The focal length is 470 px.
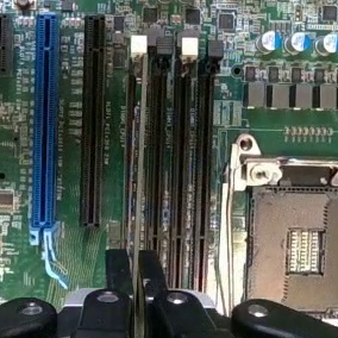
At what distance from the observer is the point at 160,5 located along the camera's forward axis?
0.669ft

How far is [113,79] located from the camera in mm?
203

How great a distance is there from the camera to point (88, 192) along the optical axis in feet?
0.653

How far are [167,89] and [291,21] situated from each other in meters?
0.064

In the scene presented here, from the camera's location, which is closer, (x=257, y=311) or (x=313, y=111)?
(x=257, y=311)

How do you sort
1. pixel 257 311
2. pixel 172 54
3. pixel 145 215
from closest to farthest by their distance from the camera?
pixel 257 311 → pixel 172 54 → pixel 145 215

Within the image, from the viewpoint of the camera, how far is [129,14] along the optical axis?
20.2cm

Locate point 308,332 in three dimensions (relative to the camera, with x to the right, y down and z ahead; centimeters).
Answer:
(2.8, 3.3, 10.3)

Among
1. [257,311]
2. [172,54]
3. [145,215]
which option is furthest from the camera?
[145,215]

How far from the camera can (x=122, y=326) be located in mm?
97

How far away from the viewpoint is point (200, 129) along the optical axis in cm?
20.7

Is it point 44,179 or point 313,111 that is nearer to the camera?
point 44,179

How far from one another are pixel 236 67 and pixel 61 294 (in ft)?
0.419

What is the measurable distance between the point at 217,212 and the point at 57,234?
72mm

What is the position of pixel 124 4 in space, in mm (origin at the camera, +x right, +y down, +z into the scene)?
(-19, -73, 201)

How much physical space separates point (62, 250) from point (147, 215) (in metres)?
0.041

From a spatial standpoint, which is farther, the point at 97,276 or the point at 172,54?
the point at 97,276

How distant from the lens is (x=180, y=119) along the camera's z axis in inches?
8.10

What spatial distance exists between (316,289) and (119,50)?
0.454ft

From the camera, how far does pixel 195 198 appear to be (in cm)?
21.1

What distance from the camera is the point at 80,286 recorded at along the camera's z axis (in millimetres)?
210

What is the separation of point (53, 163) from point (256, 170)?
8.8 cm

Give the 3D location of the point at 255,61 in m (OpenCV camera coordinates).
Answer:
(0.038, -0.048, 0.213)
